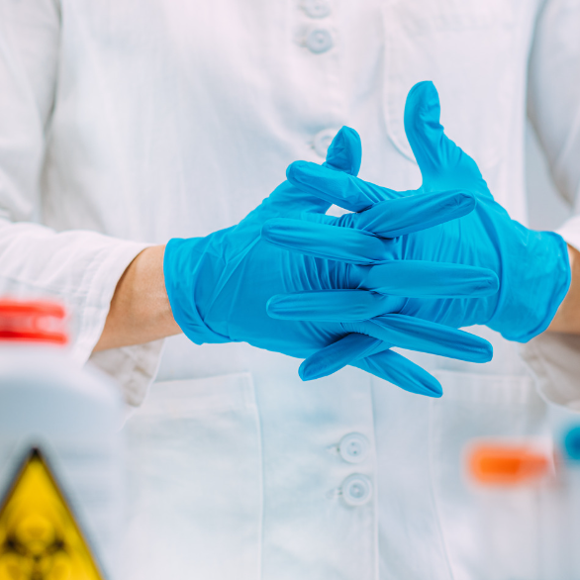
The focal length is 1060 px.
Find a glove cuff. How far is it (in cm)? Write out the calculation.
Position in the image: (532, 285)
Endpoints: (515, 340), (549, 232)
Apparent span = sqrt((549 - 515)**2 + (340 - 232)**2) = 113 px
Physical span ~ 6.8 cm
Distance from the camera = focal length * physical span / apparent span = 1060 * 6.8 / 113 = 63.8 cm
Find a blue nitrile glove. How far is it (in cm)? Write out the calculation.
Position in the image: (350, 288)
Endpoints: (163, 270), (496, 288)
Apparent span = sqrt((496 - 163)**2 + (288 - 270)**2) = 333 px
Physical span ~ 18.1 cm
Distance from the camera = focal length * physical span / apparent span = 1060 * 18.1 / 333 = 57.6 cm
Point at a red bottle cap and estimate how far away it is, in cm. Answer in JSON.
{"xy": [3, 322], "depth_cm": 38.4}
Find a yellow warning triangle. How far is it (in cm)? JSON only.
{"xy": [30, 557], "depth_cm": 38.6}
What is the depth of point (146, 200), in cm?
72.5
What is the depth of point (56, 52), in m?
0.738
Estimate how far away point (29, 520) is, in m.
0.387
